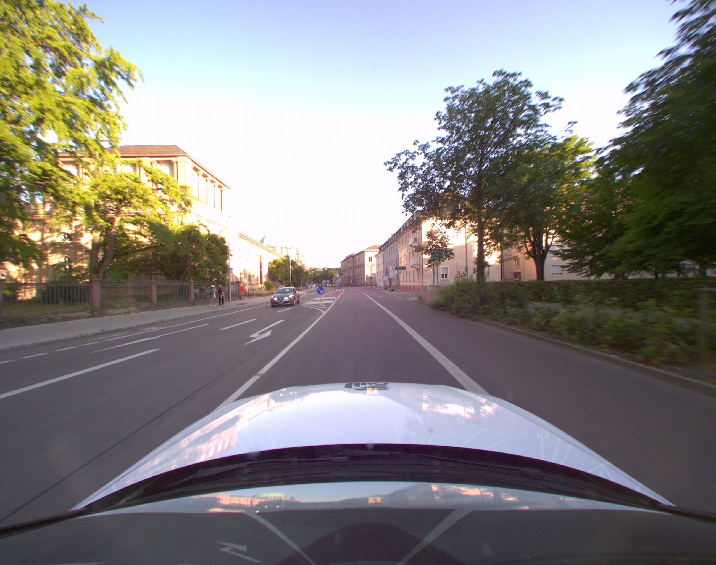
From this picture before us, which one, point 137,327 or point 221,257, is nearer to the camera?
point 137,327

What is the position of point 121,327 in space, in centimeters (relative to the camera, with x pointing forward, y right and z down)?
(1154, -1041, 199)

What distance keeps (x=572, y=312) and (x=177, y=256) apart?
90.6 ft

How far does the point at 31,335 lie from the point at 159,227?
9734 millimetres

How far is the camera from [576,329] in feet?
21.2

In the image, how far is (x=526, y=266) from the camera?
44.6 meters

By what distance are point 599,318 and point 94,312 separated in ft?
70.5

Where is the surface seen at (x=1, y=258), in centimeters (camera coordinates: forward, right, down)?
(1452, -1957, -119)

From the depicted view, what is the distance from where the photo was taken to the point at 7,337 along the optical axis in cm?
939

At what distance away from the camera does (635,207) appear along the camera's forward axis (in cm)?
1406

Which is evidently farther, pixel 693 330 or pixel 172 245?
pixel 172 245

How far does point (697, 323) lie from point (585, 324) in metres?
1.73

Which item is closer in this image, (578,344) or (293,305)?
(578,344)

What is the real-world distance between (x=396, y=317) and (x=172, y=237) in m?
16.5

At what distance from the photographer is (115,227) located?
17988mm

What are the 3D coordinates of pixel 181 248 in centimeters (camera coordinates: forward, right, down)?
(2188, -1484, -258)

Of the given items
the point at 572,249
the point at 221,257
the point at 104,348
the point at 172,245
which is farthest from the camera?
the point at 221,257

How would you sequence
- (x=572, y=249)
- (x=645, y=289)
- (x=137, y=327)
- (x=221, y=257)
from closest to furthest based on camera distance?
(x=645, y=289) < (x=137, y=327) < (x=572, y=249) < (x=221, y=257)

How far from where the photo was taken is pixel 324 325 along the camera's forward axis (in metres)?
9.91

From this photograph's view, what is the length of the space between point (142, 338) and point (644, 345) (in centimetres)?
1339

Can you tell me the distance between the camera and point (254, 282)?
2021 inches

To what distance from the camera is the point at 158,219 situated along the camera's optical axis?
19494 mm

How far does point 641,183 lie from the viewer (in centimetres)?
534
